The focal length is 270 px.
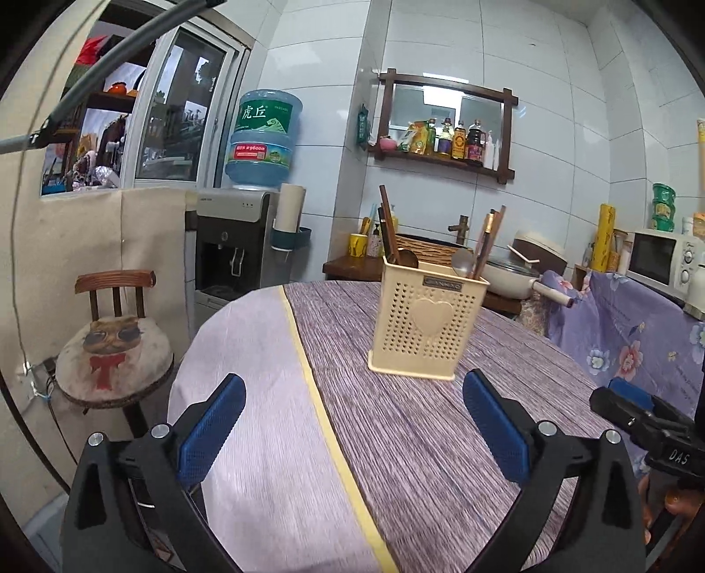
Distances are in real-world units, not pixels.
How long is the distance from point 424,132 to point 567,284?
37.88 inches

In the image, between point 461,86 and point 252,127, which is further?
point 461,86

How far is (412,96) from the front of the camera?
1.158 meters

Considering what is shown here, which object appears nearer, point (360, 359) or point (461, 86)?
point (360, 359)

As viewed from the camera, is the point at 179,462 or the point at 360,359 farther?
the point at 360,359

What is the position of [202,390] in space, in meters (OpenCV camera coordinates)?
(-0.174, 0.109, 0.264)

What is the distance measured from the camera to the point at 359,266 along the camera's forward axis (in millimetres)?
1077

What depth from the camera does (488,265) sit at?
917 millimetres

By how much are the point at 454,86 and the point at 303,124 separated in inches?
33.34

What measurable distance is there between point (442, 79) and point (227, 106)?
109.2 cm

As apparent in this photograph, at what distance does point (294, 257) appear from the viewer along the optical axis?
113.1 cm

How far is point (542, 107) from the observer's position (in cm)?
95.2

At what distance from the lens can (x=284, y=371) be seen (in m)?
0.337

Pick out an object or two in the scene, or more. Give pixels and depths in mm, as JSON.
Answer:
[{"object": "utensil holder", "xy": [425, 323], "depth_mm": 342}, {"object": "bench", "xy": [397, 440], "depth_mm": 249}]

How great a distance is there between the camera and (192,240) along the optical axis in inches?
35.98

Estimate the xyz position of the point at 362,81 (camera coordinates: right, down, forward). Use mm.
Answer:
(40, -973, 942)

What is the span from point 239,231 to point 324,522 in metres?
0.890

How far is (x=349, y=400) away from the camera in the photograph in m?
0.303
